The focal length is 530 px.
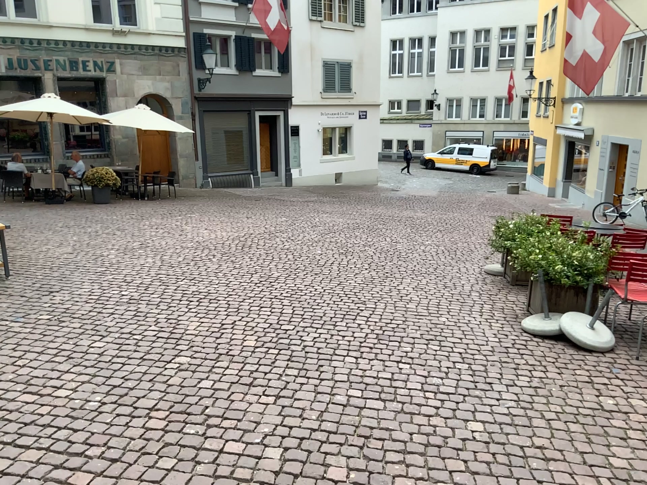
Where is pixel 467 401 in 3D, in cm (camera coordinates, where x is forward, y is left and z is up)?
(338, -94, -100)

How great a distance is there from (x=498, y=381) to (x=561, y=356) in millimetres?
878

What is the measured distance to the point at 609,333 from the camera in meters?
4.62

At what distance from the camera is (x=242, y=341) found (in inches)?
166

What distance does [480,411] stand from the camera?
3.25 metres

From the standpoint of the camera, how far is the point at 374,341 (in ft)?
14.4

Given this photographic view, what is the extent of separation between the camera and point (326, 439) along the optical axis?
283cm

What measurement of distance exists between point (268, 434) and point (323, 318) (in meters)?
2.09

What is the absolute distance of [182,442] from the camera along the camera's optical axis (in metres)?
2.73

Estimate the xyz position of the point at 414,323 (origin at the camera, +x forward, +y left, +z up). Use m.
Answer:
(4.88, -0.88, -0.74)

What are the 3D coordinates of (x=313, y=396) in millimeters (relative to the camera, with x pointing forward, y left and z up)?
(3314, 29, -954)

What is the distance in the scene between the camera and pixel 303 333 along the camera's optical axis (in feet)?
14.6

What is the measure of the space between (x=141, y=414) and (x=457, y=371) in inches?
85.4

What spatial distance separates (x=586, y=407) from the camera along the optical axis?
340cm

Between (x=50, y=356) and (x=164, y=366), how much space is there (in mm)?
826

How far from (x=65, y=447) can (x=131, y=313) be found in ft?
7.25

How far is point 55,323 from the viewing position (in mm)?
4406
